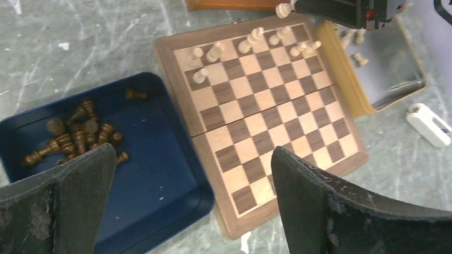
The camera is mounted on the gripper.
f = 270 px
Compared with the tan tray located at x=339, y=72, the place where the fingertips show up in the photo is lower.
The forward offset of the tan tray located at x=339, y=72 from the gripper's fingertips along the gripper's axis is 28 cm.
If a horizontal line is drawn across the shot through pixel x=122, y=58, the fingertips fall below it.
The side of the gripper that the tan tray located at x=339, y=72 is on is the right.
